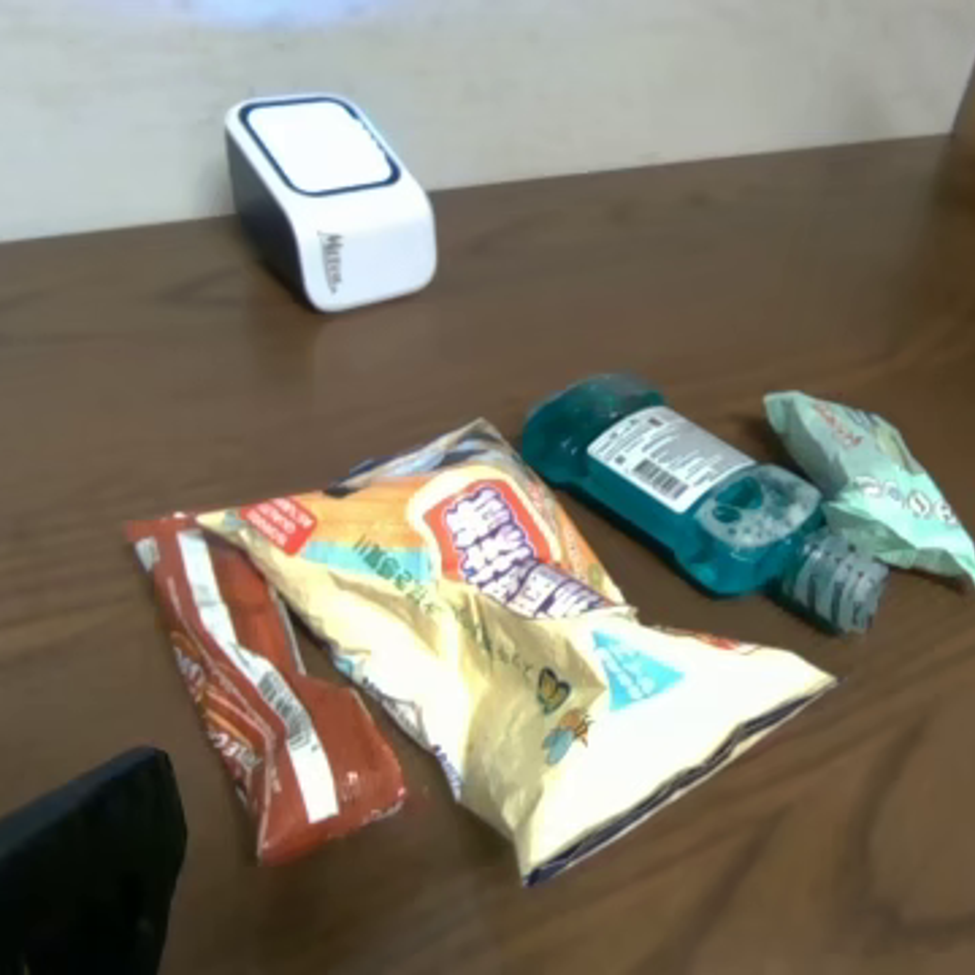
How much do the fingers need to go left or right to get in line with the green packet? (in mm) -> right 128 mm
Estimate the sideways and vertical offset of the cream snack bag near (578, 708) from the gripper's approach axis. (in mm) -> left 4 mm, down 91 mm
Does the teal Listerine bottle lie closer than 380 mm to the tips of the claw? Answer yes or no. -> yes
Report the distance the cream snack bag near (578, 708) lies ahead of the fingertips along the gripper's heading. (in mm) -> 124 mm
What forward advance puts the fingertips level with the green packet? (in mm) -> 264 mm
